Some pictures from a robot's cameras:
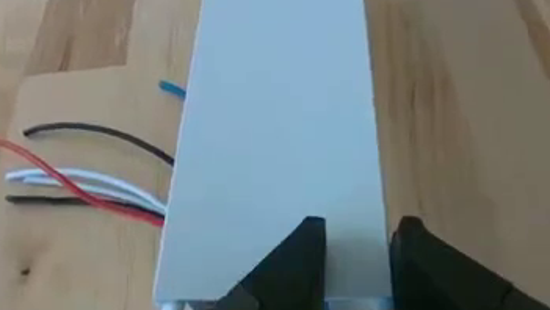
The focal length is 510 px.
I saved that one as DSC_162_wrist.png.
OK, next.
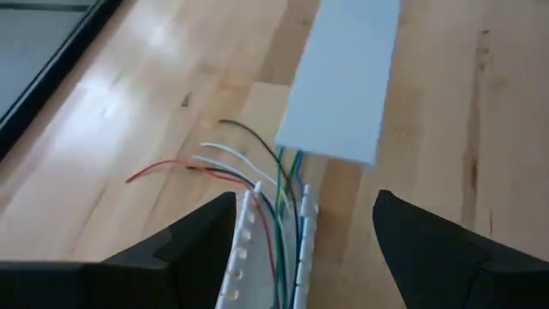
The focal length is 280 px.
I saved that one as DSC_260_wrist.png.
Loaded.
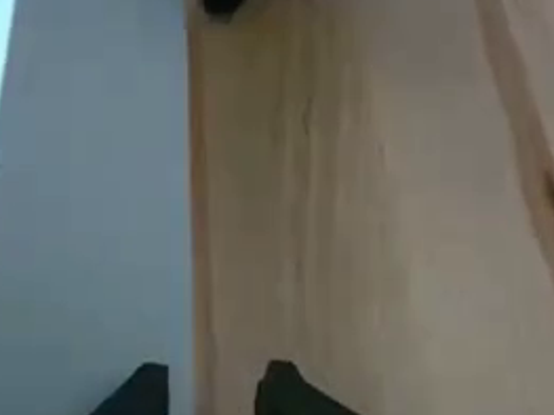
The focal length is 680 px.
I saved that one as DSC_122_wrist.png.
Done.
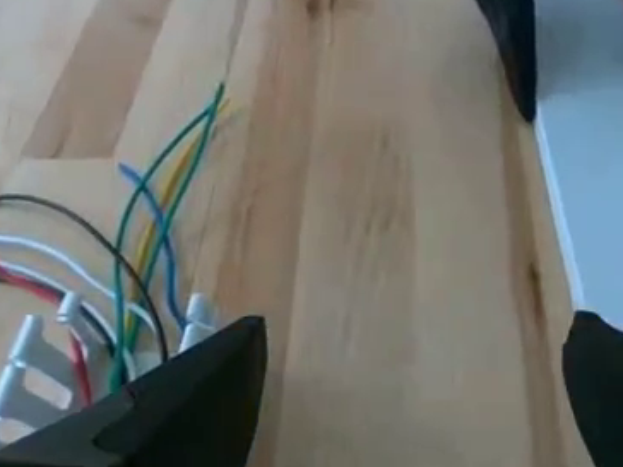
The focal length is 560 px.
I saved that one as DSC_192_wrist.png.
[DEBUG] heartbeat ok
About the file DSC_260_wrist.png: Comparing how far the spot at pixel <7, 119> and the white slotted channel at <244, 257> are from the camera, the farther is the spot at pixel <7, 119>.
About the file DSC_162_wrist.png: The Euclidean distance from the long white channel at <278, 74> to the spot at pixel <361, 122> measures 2 centimetres.
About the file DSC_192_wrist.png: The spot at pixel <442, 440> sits 16 centimetres from the camera.
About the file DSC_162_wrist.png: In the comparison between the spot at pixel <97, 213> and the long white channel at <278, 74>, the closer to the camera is the long white channel at <278, 74>.
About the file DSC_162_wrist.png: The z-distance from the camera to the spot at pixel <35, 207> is 15 centimetres.
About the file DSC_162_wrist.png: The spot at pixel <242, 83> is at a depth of 12 centimetres.
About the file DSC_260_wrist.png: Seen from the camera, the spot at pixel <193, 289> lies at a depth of 7 centimetres.
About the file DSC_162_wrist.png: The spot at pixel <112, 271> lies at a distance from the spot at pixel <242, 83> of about 6 centimetres.
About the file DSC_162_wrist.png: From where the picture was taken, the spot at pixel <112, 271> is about 13 centimetres away.
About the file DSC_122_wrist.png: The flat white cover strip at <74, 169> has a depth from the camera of 11 centimetres.
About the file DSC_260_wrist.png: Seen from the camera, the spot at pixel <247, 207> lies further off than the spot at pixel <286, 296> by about 4 centimetres.
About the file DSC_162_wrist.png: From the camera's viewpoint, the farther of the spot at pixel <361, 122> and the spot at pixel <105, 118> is the spot at pixel <105, 118>.
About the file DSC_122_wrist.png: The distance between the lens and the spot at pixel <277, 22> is 19 centimetres.
